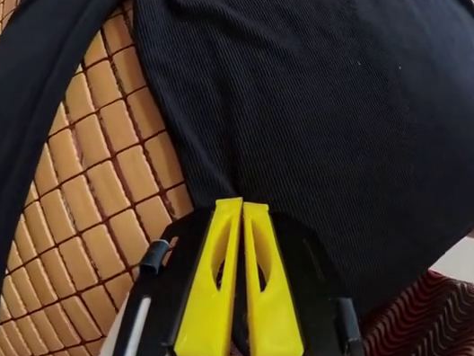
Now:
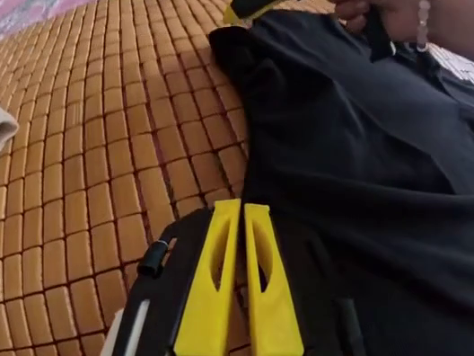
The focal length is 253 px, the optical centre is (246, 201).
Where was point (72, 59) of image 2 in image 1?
out of view
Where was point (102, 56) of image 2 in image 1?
out of view
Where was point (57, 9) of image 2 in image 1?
out of view
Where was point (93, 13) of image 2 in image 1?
out of view
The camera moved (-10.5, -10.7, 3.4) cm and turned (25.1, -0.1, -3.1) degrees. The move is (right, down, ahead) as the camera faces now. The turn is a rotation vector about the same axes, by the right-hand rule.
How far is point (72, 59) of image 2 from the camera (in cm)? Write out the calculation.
Match in image 1: out of view, so can't triangulate
Depth ≈ 29.3 cm
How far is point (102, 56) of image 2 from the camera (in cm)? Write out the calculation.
Match in image 1: out of view, so can't triangulate
Depth ≈ 29.5 cm
